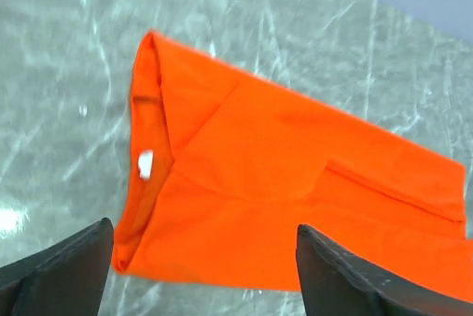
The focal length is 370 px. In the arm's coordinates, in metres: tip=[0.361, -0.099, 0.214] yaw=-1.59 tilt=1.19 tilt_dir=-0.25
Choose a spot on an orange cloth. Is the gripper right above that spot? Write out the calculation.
Orange cloth: pixel (255, 159)
Where the gripper would land: (96, 255)
Offset right in the picture ≈ 0.155 m
Offset up in the picture ≈ 0.109 m
Picture right, in the arm's axes = (cos(yaw), sin(yaw)) = (cos(-1.59), sin(-1.59)) = (-0.019, -1.000)
Picture up, in the arm's axes = (-sin(yaw), cos(yaw)) = (1.000, -0.019)
Move = offset right × picture right + offset up × picture up = 0.155 × (-0.019, -1.000) + 0.109 × (1.000, -0.019) = (0.106, -0.157) m
Goal = tip + move = (0.361, -0.099) + (0.106, -0.157) = (0.467, -0.256) m
Distance to move = √(0.106² + (-0.157)²) = 0.189 m
Lined up (within 0.02 m)? 0.189 ≥ 0.02, so no
